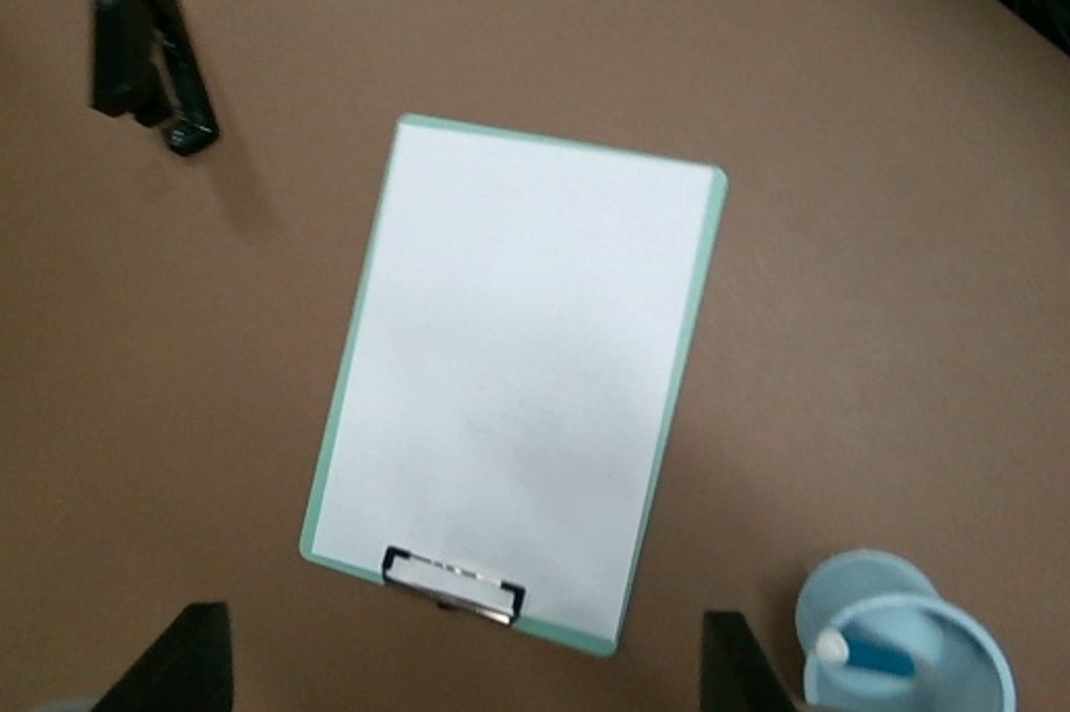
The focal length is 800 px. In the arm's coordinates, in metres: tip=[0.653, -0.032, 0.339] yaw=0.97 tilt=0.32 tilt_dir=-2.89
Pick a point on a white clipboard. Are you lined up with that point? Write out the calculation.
White clipboard: at (512, 381)
Where the gripper would land: (639, 481)
Offset right in the picture ≈ -0.080 m
Offset up in the picture ≈ 0.063 m
Picture right, in the arm's axes = (cos(yaw), sin(yaw)) = (cos(0.97), sin(0.97)) = (0.565, 0.825)
Picture up, in the arm's axes = (-sin(yaw), cos(yaw)) = (-0.825, 0.565)
Move = offset right * picture right + offset up * picture up = -0.080 * (0.565, 0.825) + 0.063 * (-0.825, 0.565) = (-0.097, -0.030) m
Target = tip + move = (0.653, -0.032) + (-0.097, -0.030) = (0.556, -0.062) m
Distance to move = sqrt((-0.097)^2 + (-0.030)^2) = 0.102 m
Lined up (within 0.02 m)? 0.102 >= 0.02, so no
